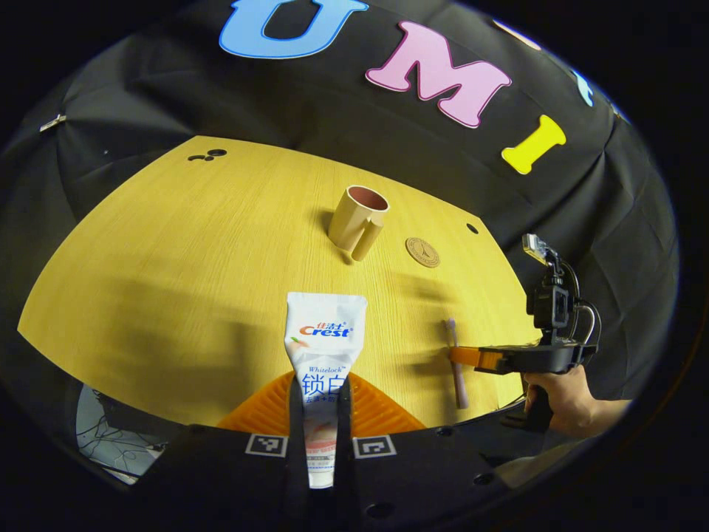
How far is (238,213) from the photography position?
37.1 cm

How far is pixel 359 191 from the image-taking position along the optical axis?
0.376 metres

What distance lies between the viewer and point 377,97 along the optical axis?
0.448 metres

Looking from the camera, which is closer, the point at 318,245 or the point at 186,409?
the point at 186,409

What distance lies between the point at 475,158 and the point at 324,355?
76.5cm

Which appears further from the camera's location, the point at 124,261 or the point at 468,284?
the point at 468,284

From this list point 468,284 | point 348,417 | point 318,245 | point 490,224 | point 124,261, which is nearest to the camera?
point 348,417

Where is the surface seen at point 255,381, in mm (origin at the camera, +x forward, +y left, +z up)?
(214, 105, -145)

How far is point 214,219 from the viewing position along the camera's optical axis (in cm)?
33.9

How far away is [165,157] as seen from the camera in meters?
0.396

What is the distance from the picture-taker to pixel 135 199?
0.285 m

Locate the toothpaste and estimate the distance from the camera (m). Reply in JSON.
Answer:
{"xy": [325, 332], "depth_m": 0.132}

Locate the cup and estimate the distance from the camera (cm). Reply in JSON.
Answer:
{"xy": [358, 218], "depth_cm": 36.5}

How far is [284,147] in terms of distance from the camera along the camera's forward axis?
605 mm

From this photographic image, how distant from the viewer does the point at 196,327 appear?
222 millimetres

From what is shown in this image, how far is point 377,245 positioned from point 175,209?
391mm

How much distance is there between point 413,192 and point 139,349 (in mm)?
814

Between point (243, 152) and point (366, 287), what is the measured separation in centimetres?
52.2

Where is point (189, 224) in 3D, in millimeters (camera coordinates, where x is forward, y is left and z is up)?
(310, 264, 78)
